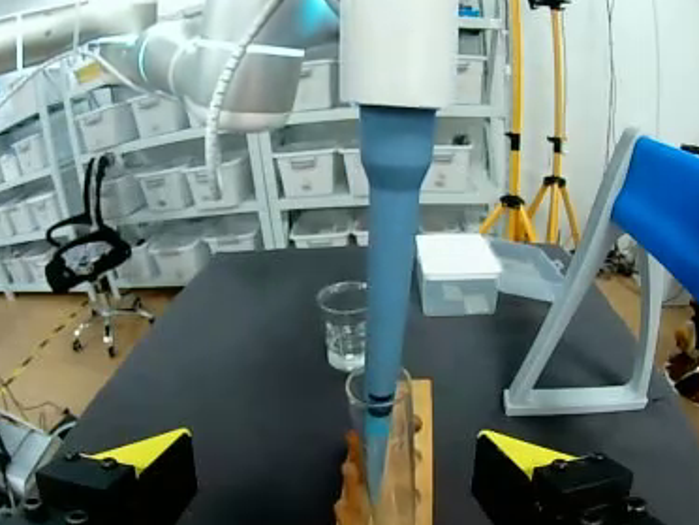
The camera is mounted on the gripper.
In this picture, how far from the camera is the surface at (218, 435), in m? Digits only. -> 0.349
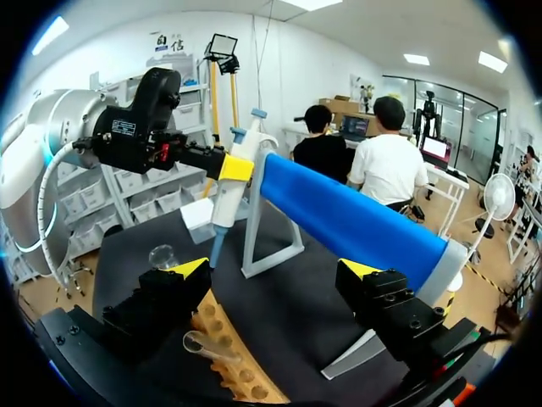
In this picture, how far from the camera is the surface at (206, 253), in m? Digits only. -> 0.441
